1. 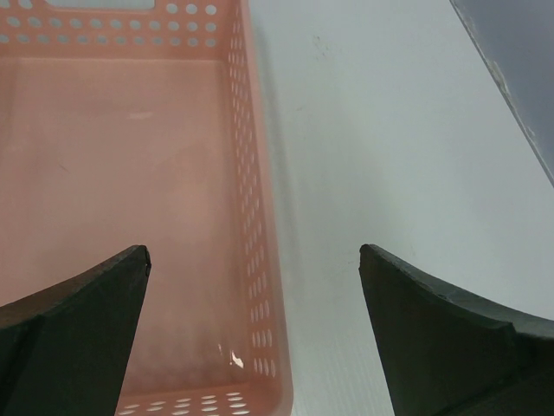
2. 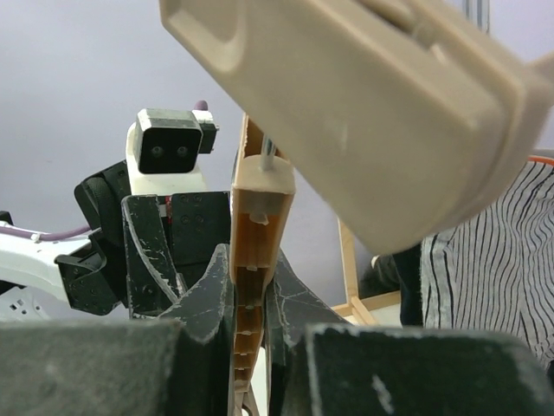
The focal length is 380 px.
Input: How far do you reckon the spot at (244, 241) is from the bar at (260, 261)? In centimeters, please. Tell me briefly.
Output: Roughly 0.7 centimetres in a straight line.
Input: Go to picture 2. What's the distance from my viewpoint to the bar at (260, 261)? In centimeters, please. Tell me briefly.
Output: Around 10.1 centimetres.
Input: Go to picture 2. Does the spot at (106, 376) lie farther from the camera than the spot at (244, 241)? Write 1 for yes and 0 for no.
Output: 0
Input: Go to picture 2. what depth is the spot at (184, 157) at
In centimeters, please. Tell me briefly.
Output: It's 26.2 centimetres away.
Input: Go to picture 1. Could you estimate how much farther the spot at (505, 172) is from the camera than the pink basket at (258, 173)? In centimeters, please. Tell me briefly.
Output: Around 13.2 centimetres deeper.
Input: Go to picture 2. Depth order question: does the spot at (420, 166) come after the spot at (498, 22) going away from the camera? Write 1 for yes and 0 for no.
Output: 0
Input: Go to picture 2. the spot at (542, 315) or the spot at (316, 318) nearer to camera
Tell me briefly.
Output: The spot at (316, 318) is in front.
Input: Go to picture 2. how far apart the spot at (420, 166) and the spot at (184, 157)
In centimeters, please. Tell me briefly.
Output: Estimated: 22.1 centimetres.
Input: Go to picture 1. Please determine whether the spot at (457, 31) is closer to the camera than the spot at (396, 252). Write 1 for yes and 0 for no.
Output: 0
